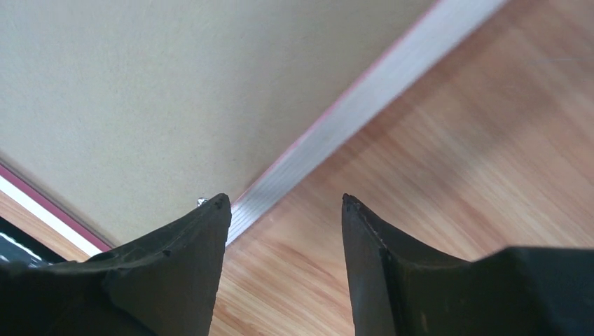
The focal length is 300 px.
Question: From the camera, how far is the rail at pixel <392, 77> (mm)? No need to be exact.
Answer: Looks like 129 mm.

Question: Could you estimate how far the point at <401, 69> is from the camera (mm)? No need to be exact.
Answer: 127 mm.

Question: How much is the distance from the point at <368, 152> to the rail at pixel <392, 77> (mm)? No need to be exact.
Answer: Roughly 39 mm in a straight line.

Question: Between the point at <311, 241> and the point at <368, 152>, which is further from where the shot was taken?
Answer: My answer is the point at <311, 241>.

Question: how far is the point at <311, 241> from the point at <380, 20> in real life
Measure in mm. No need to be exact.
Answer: I get 127 mm.

